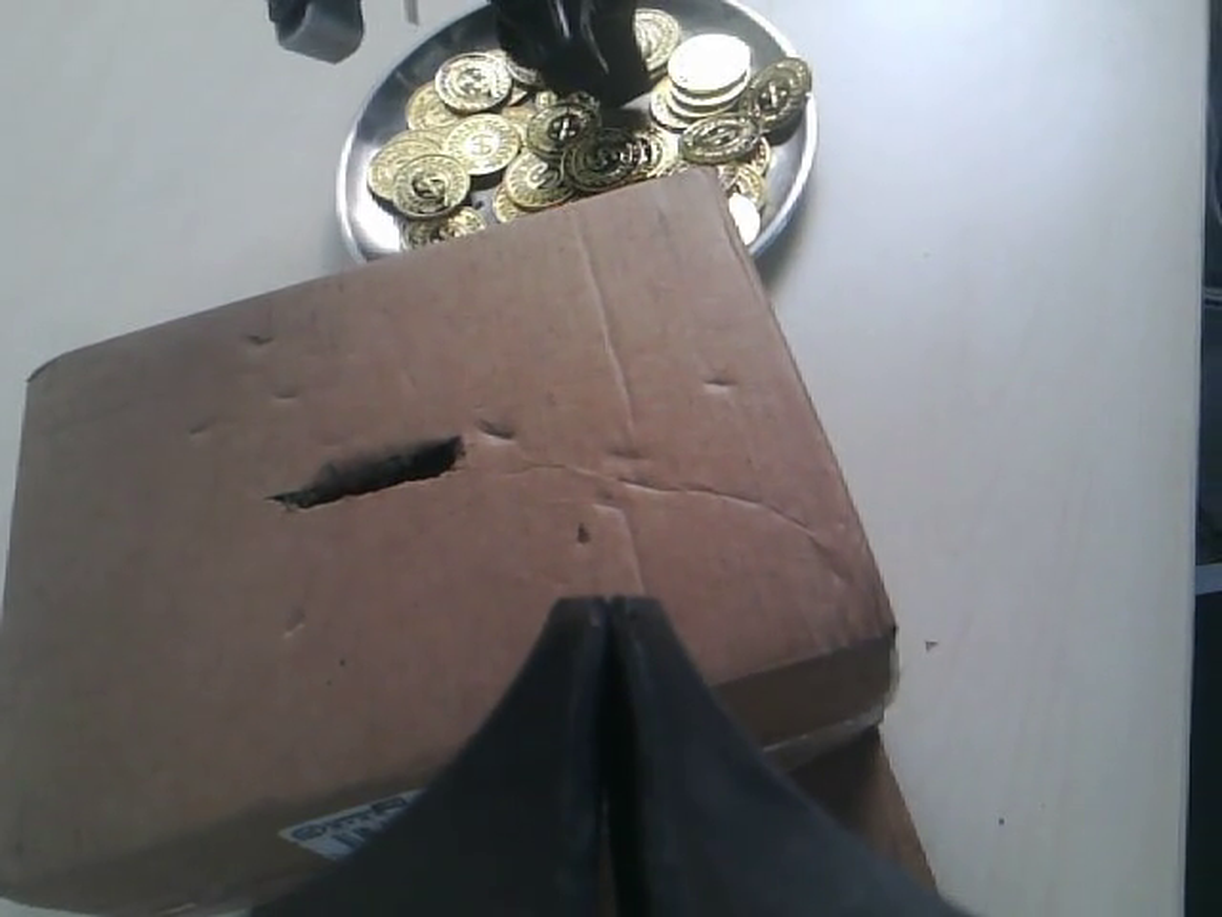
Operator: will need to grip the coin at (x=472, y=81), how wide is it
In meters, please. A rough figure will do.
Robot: 0.03 m
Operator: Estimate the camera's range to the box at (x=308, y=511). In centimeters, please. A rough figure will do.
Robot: 22 cm
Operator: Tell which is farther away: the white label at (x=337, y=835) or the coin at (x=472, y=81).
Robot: The coin
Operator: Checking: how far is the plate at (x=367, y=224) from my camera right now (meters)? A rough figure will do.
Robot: 0.40 m
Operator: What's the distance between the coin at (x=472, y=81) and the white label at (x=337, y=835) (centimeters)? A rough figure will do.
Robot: 34 cm
